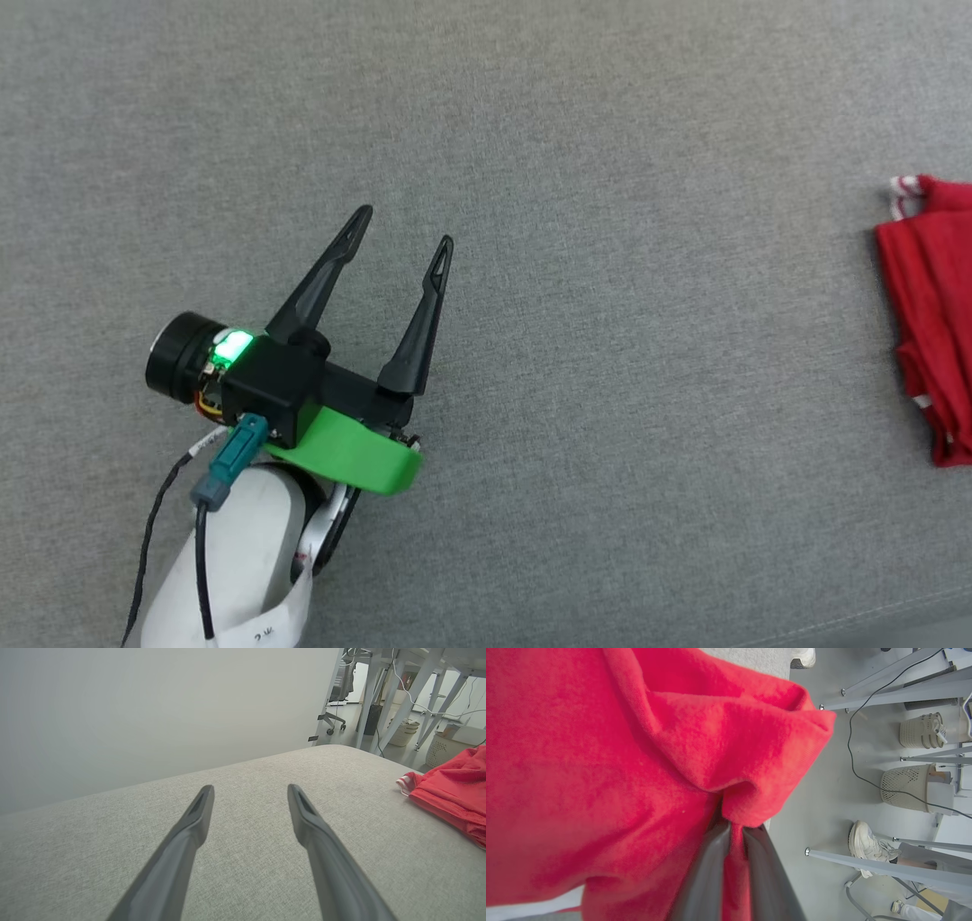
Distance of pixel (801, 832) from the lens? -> 853 mm.
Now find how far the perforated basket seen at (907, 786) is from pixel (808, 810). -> 784 mm.
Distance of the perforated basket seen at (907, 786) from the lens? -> 1125 mm.
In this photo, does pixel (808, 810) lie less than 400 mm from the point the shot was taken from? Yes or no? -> No.
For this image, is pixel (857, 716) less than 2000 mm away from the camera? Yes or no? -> Yes.
